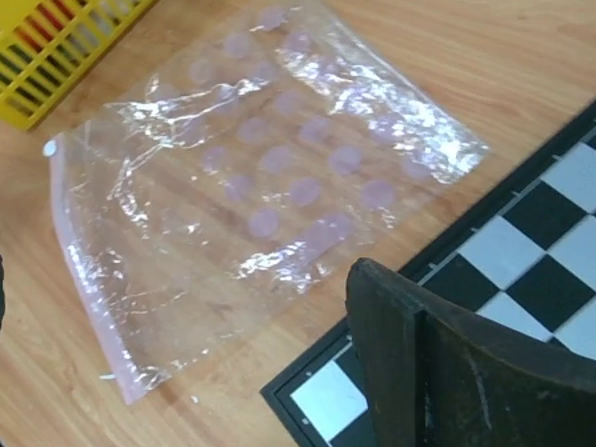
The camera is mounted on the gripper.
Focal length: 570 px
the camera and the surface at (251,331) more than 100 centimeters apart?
Nope.
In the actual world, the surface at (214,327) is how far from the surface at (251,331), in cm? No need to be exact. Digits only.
3
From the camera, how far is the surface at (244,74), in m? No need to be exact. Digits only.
0.53
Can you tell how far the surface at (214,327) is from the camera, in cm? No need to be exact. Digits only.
45
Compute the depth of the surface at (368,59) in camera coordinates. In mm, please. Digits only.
505
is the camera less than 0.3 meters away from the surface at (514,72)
Nope.
